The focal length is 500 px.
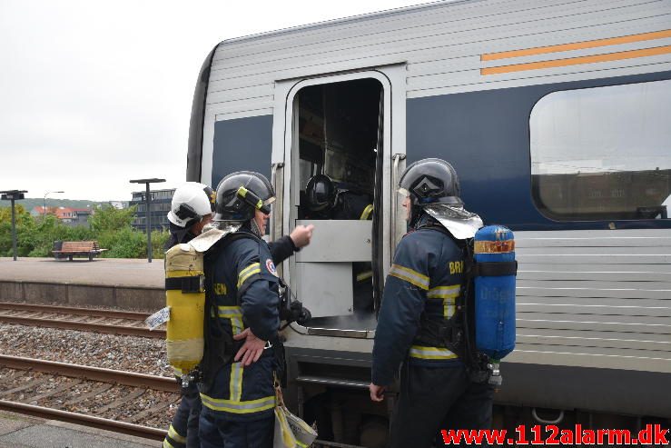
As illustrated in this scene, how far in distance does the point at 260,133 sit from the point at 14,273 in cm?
1941

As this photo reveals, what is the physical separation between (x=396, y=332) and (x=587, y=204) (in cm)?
154

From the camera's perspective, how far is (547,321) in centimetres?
310

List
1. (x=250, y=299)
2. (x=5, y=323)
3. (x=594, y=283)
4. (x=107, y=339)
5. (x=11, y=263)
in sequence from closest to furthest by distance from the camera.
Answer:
1. (x=250, y=299)
2. (x=594, y=283)
3. (x=107, y=339)
4. (x=5, y=323)
5. (x=11, y=263)

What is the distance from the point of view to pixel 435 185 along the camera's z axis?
278 cm

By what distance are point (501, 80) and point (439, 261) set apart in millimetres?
1424

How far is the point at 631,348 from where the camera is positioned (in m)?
2.97

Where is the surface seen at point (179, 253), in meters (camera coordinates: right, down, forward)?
(-0.81, 0.16, 2.62)

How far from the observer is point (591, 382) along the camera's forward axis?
120 inches

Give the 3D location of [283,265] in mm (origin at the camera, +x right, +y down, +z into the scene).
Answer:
(-400, 323, 3902)

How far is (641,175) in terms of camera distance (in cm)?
304

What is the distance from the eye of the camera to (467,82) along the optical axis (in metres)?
3.38

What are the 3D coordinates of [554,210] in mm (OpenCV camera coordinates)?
(1376, -86, 3174)

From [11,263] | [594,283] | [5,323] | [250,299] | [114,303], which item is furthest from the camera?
[11,263]

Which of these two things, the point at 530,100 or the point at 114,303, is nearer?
the point at 530,100

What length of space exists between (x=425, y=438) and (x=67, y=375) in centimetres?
577

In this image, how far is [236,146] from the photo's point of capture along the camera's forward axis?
4137 mm

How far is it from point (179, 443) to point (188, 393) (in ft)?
1.69

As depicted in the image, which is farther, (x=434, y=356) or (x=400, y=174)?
(x=400, y=174)

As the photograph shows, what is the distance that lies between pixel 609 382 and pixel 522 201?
119 cm

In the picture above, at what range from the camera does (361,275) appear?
14.3 feet

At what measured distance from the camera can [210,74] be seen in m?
4.31
